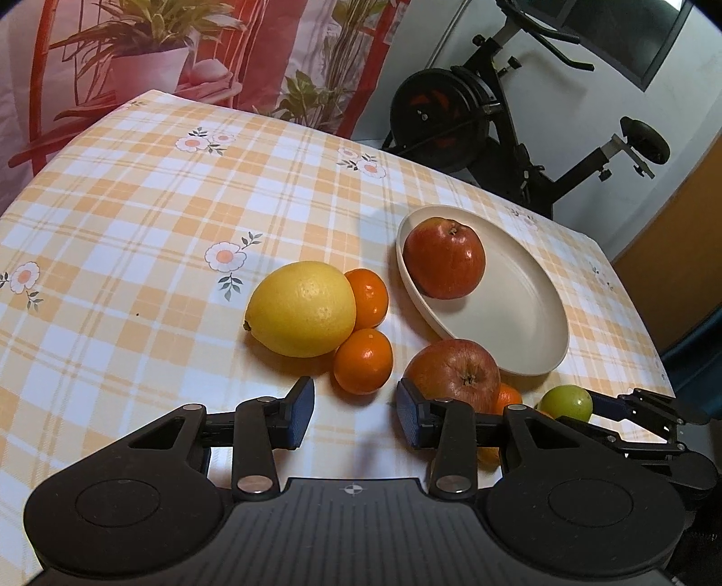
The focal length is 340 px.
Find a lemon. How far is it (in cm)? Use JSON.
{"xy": [302, 310], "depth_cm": 17.6}
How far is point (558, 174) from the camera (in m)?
1.19
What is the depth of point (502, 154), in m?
1.11
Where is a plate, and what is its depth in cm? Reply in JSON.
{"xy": [515, 314], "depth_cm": 30.7}
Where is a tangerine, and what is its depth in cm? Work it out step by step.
Location: (364, 359)
Edges: (341, 386), (387, 338)
Size in the image = √((387 − 341)² + (386 − 338)²) = 66 px
True size ≈ 4.0 cm
Depth = focal length × true size ÷ size in the image = 340 × 4.0 ÷ 66 = 20.6 cm
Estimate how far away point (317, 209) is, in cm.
30.5
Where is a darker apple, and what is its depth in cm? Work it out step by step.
Location: (445, 259)
Edges: (426, 220), (464, 296)
Size in the image = √((464 − 426)² + (296 − 220)²) = 85 px
True size ≈ 6.8 cm
Depth = focal length × true size ÷ size in the image = 340 × 6.8 ÷ 85 = 27.2 cm
